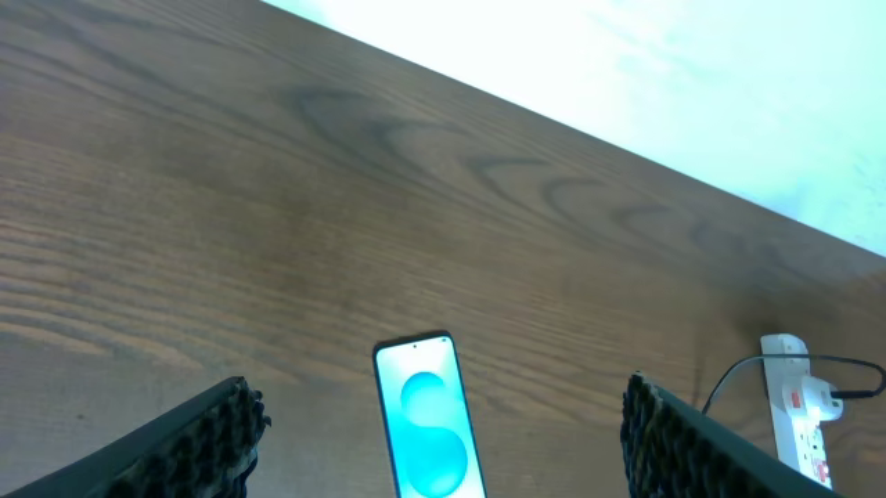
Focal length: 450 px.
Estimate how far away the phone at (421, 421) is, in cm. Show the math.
Physical span ≈ 7.4 cm
Opposite edges: (385, 429), (468, 413)
Span in pixels = √((468 − 385)² + (429 − 413)²) = 85 px
Depth = focal length × physical span / span in pixels = 450 × 7.4 / 85 = 39.2 cm
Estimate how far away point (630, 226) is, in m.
0.56
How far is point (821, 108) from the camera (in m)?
0.50
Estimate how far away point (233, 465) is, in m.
0.09
